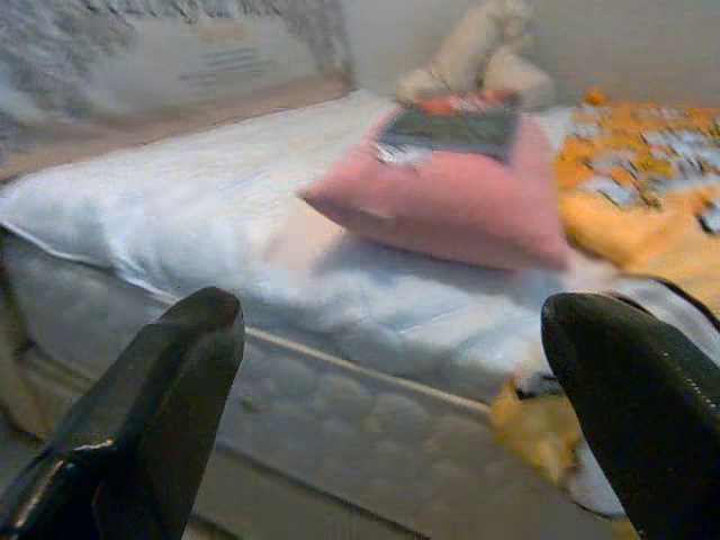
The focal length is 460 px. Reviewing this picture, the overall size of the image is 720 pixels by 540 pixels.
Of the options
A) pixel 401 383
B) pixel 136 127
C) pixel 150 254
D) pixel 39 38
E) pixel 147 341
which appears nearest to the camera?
pixel 147 341

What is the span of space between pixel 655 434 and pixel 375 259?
44.4cm

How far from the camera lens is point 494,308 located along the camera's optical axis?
1.430 feet

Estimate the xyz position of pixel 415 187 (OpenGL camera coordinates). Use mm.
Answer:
(56, 75, -436)

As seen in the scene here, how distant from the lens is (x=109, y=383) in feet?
0.21

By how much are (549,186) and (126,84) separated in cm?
88.4

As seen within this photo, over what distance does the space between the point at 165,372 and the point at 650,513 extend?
0.08 m

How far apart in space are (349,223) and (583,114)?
99.7cm

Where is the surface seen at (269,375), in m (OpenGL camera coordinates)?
(-0.099, -0.124, -0.523)

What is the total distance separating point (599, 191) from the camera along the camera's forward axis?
2.044ft

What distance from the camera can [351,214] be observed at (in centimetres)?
46.0

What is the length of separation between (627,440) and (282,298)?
436 mm

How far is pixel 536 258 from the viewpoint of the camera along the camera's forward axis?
16.29 inches

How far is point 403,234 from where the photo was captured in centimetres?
45.4

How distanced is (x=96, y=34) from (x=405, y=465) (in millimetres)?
960

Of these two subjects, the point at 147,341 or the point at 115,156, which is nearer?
the point at 147,341

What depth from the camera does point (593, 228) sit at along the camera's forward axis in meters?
0.48

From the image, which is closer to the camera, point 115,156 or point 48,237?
point 48,237

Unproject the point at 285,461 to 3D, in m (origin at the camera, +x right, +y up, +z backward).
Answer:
(-0.089, -0.244, -0.573)

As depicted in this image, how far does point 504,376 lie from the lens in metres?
0.40

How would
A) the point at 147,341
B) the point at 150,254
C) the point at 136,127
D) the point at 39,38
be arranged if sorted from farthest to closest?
the point at 136,127, the point at 39,38, the point at 150,254, the point at 147,341

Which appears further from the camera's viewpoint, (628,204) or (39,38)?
(39,38)

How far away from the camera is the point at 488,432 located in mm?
413
